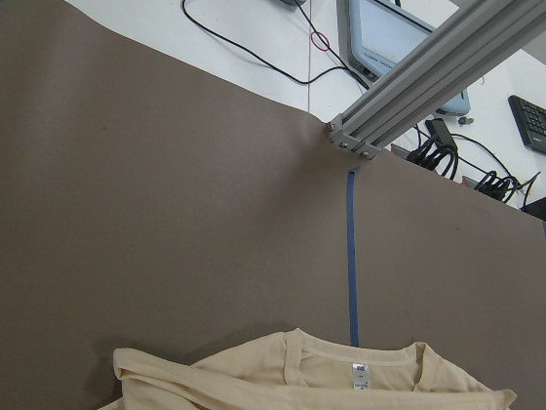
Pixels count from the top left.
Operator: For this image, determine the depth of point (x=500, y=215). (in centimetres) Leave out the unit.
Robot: 68.5
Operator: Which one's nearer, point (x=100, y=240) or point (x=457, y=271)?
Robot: point (x=100, y=240)
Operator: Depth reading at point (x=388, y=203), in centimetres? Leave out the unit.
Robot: 56.4
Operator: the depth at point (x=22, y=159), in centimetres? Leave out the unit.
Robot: 35.8
